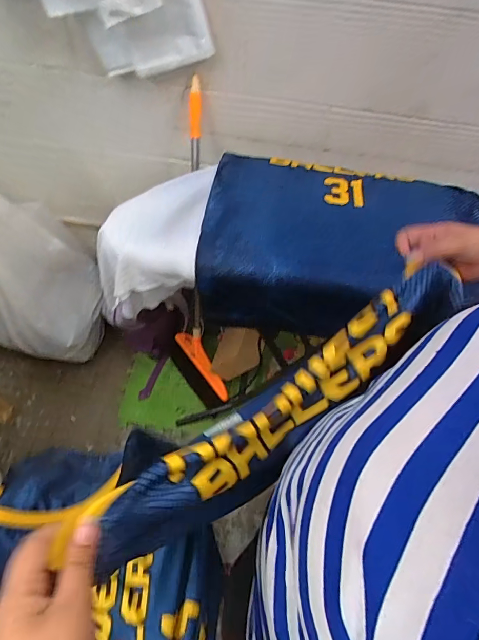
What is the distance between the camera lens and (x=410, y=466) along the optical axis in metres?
0.19

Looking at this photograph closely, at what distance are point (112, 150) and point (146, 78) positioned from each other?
0.25 metres

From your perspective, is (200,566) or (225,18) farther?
(225,18)

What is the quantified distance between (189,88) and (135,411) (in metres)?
0.96

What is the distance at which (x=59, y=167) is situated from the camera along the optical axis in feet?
3.67

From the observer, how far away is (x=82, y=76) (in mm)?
936

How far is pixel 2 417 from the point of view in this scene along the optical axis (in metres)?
1.19

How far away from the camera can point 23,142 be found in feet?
3.57

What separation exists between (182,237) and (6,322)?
698 millimetres

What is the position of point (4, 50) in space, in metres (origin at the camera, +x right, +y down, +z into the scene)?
(-0.548, -0.628, 0.908)

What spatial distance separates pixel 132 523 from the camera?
0.32m

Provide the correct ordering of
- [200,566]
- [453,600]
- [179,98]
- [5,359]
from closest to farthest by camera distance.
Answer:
[453,600] → [200,566] → [179,98] → [5,359]

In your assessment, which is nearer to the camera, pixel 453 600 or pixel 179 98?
pixel 453 600

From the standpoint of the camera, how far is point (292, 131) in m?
0.99

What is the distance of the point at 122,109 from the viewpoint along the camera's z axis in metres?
1.00

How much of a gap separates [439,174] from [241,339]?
0.68 meters

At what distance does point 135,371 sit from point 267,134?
33.50 inches

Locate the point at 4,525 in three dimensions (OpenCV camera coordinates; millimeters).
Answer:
(-351, 307, 582)

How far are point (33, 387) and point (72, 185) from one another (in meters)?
0.68

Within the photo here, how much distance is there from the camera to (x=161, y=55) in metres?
0.85

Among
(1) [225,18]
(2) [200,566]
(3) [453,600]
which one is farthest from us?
(1) [225,18]

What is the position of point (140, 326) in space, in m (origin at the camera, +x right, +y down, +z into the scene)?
(-0.329, 0.021, 1.294)

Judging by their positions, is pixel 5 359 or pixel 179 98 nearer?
pixel 179 98
